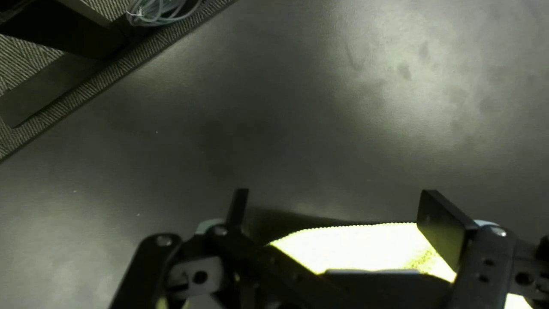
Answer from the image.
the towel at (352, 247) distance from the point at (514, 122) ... 14.8 cm
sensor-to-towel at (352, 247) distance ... 22.0 cm
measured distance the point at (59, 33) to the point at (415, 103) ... 54.8 cm
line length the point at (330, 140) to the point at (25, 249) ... 19.4 cm
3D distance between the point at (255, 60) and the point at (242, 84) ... 1.6 cm
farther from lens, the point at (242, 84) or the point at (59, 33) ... the point at (59, 33)
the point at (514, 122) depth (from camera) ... 22.6 cm
